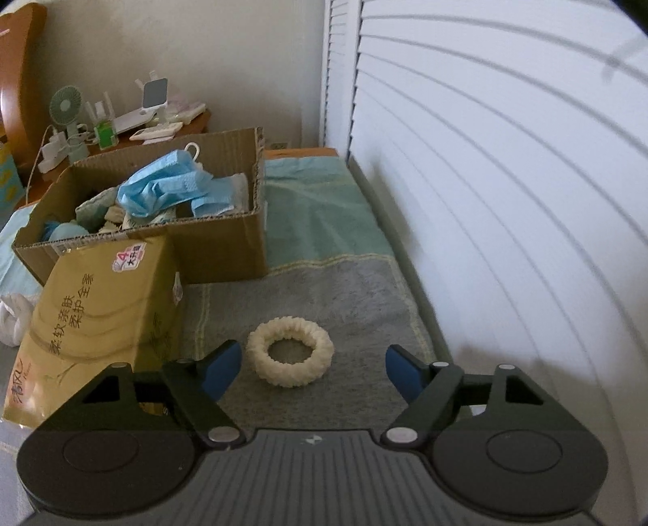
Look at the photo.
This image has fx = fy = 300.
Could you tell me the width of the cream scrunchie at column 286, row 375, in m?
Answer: about 0.044 m
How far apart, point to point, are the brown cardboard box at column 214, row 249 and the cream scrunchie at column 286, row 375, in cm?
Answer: about 9.5 cm
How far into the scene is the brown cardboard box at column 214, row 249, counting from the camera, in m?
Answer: about 0.191 m
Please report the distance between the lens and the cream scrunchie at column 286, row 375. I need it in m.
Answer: about 0.150 m
